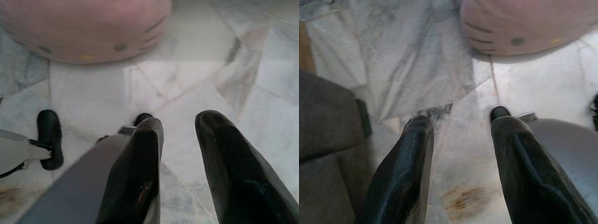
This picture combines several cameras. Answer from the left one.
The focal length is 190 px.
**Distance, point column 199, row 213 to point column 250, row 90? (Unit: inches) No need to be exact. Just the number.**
18

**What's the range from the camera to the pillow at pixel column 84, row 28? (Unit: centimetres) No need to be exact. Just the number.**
37

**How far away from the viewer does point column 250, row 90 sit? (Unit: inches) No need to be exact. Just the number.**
25

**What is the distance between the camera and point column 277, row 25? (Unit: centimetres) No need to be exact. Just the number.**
62

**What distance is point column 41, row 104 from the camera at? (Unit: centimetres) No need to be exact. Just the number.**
59

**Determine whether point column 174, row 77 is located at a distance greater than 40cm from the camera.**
Yes.

